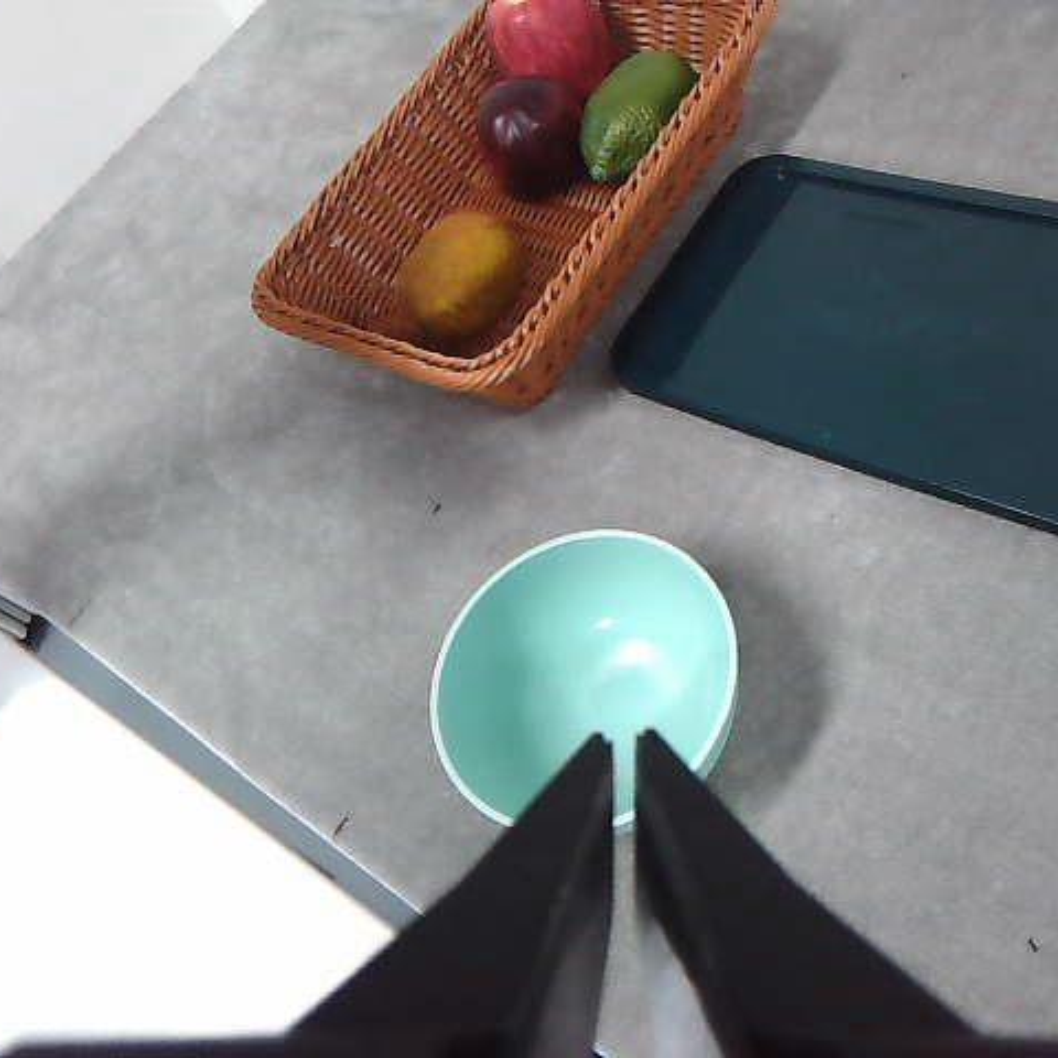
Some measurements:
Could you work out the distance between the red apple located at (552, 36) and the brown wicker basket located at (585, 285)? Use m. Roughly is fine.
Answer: As the crow flies, the red apple located at (552, 36) to the brown wicker basket located at (585, 285) is 0.18 metres.
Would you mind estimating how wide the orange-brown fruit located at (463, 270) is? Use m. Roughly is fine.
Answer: The orange-brown fruit located at (463, 270) measures 0.07 metres across.
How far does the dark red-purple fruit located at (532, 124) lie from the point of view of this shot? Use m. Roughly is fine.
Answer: The camera sees the dark red-purple fruit located at (532, 124) at a depth of 0.54 metres.
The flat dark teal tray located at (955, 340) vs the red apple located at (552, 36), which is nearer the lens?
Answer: In the comparison between the flat dark teal tray located at (955, 340) and the red apple located at (552, 36), the closer to the camera is the flat dark teal tray.
